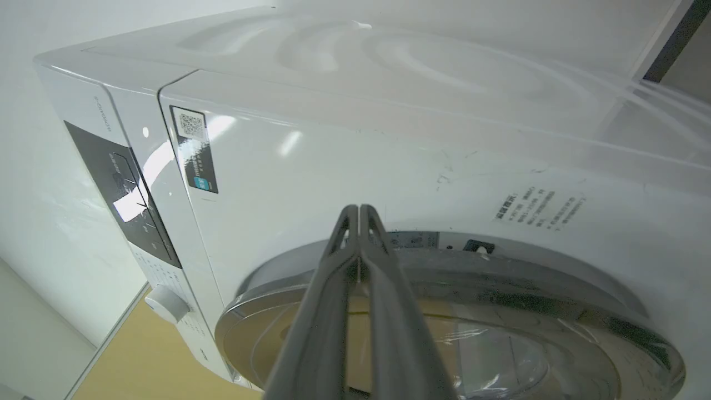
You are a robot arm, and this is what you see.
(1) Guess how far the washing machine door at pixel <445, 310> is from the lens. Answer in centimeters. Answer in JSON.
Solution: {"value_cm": 17.2}
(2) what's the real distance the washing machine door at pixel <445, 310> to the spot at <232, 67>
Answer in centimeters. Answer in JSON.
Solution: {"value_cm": 23.6}
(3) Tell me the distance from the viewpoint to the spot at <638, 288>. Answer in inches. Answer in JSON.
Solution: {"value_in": 8.4}
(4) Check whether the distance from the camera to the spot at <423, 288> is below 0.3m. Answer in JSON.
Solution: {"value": true}
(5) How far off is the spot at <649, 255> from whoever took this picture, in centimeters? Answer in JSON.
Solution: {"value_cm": 18.9}
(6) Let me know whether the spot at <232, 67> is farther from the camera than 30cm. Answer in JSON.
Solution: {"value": false}
